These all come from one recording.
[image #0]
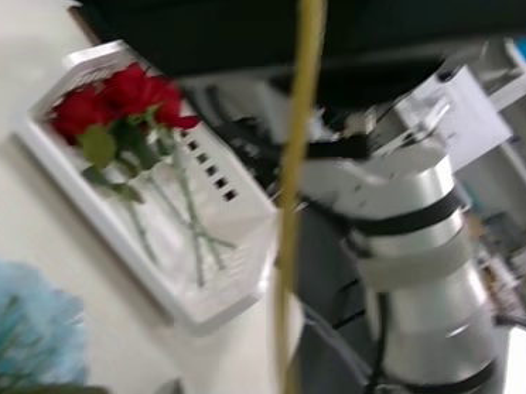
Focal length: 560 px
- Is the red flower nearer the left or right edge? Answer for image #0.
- Left.
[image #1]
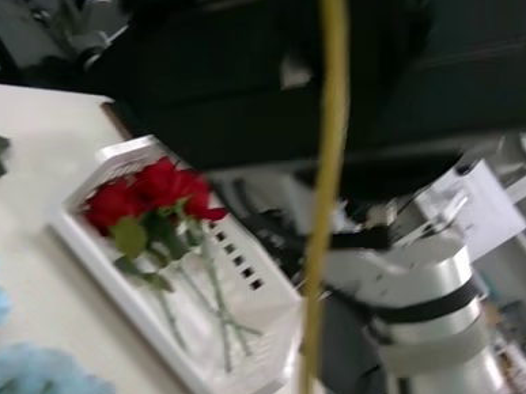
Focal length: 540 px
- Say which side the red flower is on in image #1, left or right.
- Left.
